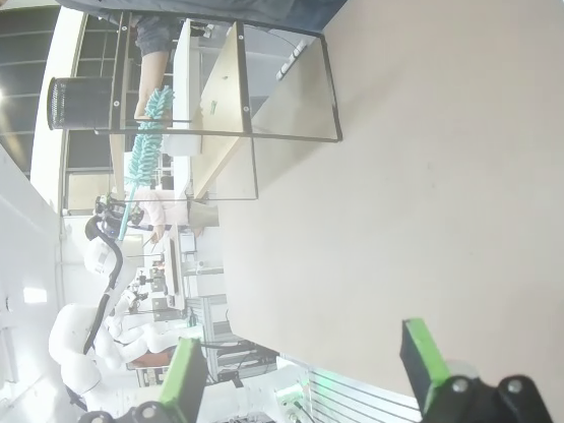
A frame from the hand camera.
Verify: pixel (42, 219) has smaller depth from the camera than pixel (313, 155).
No
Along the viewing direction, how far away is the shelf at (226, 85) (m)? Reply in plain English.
0.57 metres.
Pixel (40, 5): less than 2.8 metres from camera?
No
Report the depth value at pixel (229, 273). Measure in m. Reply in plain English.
The camera is 1.20 metres from pixel (229, 273).
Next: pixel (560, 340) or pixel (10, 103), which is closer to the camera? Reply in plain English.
It's pixel (560, 340).
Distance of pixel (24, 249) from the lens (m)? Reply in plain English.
Around 3.45 metres.
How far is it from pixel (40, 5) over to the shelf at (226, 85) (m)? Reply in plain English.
Looks like 6.23 metres.
